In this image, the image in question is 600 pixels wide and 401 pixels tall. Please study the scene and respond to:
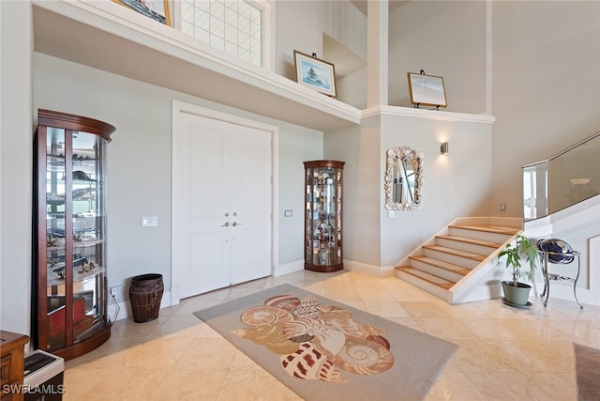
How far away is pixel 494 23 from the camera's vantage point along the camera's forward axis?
5109mm

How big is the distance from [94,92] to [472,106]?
651 cm

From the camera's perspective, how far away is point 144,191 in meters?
3.05

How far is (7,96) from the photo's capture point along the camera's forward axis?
169 cm

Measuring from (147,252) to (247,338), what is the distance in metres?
1.68

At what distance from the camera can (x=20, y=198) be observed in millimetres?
1746

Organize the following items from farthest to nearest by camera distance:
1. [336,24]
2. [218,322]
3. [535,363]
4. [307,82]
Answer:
1. [336,24]
2. [307,82]
3. [218,322]
4. [535,363]

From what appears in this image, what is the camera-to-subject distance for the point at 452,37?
5516 mm

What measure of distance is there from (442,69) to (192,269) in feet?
21.6

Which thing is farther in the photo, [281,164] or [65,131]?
[281,164]

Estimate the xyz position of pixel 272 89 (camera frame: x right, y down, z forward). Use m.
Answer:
(-0.36, -1.45, 3.24)

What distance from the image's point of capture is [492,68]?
201 inches

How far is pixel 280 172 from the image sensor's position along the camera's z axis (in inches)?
180

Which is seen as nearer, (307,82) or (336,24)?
(307,82)

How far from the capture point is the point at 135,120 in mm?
2977

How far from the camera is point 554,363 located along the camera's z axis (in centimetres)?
210

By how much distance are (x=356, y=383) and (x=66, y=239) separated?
2.71m

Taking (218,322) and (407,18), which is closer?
(218,322)

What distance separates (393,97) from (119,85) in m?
5.69

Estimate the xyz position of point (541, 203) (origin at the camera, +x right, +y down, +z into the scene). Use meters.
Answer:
(3.61, 0.04, 3.69)

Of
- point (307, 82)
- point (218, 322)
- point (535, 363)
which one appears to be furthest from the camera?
point (307, 82)

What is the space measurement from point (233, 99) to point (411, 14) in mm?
5522

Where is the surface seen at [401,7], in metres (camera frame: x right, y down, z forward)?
(2.60, -4.93, 6.30)
